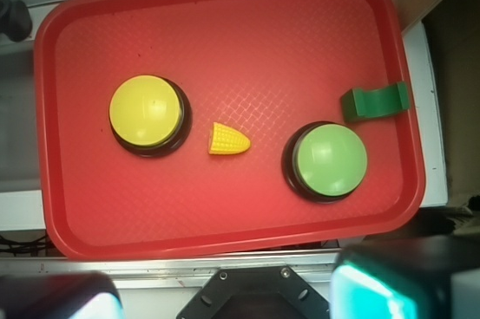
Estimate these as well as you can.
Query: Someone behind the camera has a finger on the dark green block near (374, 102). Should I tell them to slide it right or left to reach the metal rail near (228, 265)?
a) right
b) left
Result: b
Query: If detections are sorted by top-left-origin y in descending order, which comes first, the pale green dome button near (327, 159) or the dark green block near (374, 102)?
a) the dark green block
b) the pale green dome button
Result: b
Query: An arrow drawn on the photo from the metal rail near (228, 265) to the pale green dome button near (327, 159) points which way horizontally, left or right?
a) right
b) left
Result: a
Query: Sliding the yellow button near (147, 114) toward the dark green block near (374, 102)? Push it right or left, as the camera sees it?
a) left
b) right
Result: b
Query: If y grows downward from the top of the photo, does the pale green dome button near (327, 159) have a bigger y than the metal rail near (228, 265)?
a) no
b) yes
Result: a
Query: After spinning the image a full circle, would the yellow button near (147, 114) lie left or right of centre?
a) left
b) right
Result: a
